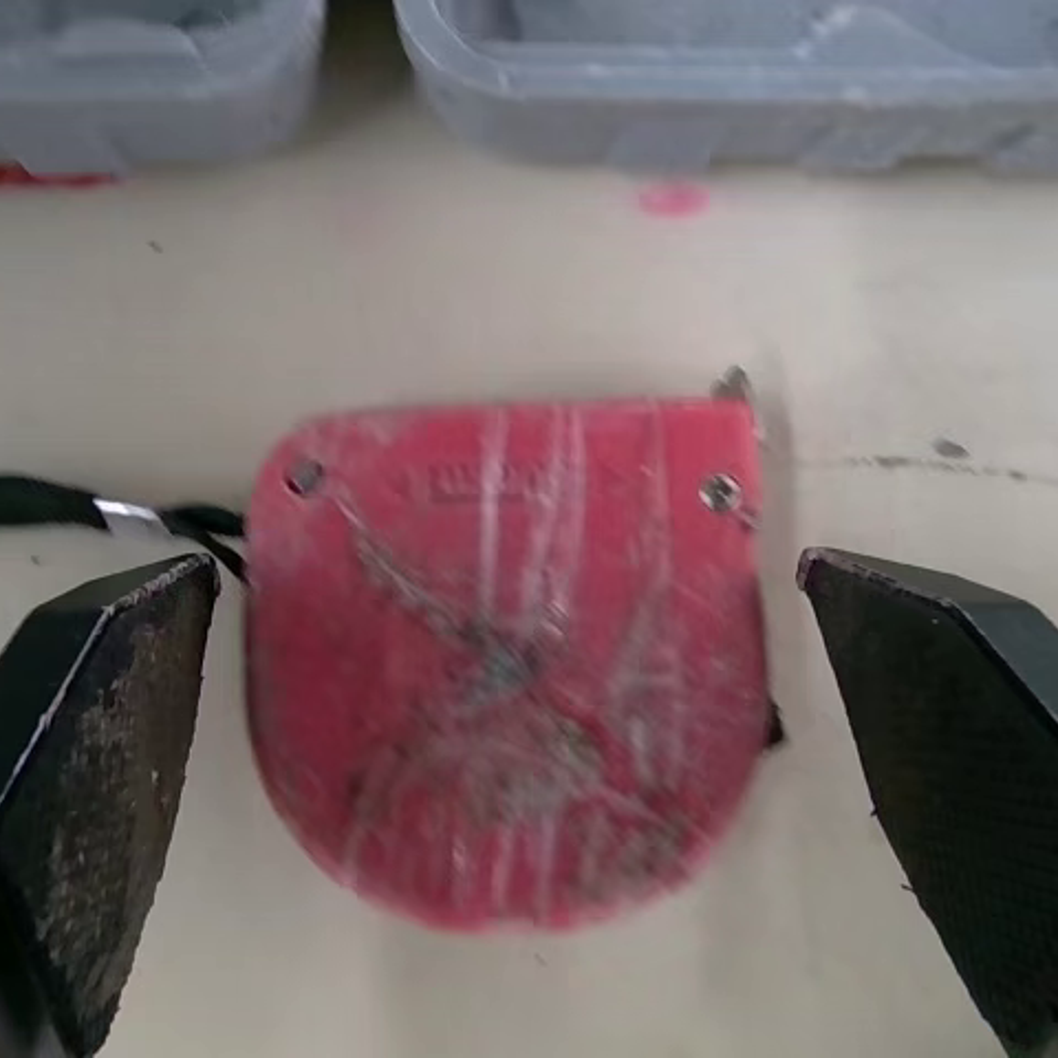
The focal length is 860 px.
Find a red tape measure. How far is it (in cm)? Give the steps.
Pixel: (516, 682)
Endpoints: (499, 403), (514, 921)
Span in pixels = √((514 − 499)² + (921 − 403)²) = 518 px
Physical span ≈ 5.4 cm
Distance from the camera = focal length × physical span ÷ span in pixels = 860 × 5.4 ÷ 518 = 9.0 cm
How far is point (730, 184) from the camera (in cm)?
11.6
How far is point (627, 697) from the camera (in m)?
0.09
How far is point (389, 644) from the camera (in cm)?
9.1
